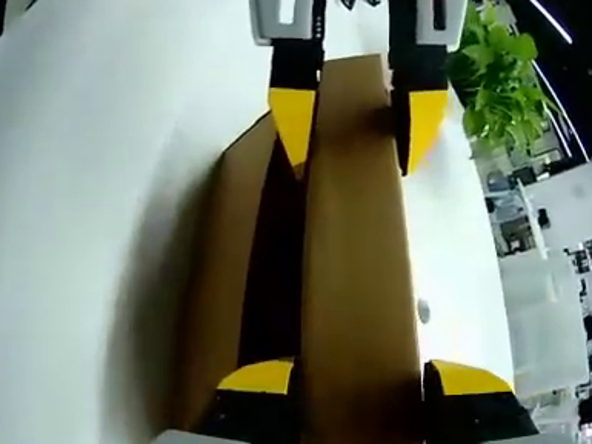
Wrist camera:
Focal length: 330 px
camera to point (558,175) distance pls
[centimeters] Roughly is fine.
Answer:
404
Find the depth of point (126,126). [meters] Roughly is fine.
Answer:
0.23
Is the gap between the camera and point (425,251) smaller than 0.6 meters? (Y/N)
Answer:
Y
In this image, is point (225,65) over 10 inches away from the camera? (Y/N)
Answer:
Y
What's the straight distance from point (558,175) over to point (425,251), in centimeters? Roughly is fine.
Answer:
547
